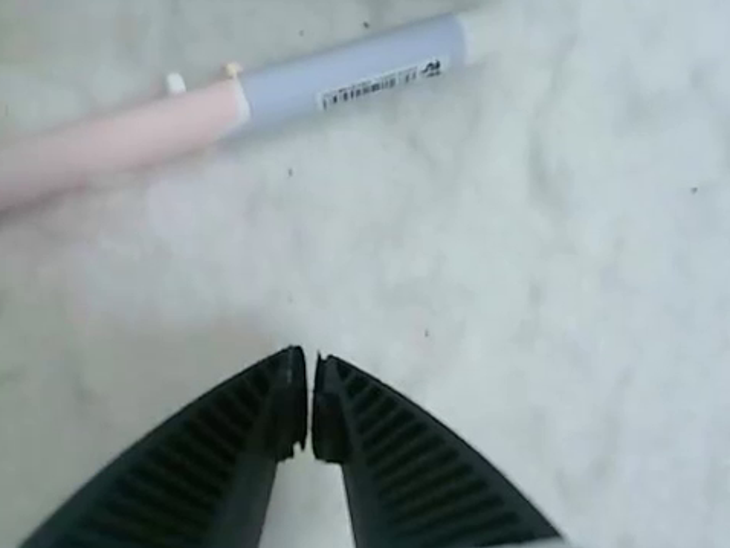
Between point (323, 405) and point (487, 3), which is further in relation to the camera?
point (487, 3)

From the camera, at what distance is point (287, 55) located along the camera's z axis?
0.525 ft

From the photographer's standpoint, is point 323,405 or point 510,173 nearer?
point 323,405

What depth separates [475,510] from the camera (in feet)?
0.30

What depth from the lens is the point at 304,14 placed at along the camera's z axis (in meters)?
0.16

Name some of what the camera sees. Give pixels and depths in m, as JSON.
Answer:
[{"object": "pen", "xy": [165, 118], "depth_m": 0.150}]

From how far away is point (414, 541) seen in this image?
0.285 feet

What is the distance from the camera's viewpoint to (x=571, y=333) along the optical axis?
15.4 cm

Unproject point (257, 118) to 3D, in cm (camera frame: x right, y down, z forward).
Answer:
(-2.4, -3.5, 15.3)

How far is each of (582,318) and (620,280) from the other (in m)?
0.01

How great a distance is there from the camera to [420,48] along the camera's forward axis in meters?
0.16

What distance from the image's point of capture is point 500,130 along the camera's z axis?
16.1cm

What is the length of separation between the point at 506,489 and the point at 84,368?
9.6cm

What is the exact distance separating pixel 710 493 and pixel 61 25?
179 millimetres

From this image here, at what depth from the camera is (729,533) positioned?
0.484ft

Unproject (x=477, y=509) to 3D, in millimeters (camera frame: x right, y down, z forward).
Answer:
(15, 31, 92)

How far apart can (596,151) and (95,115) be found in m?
0.12
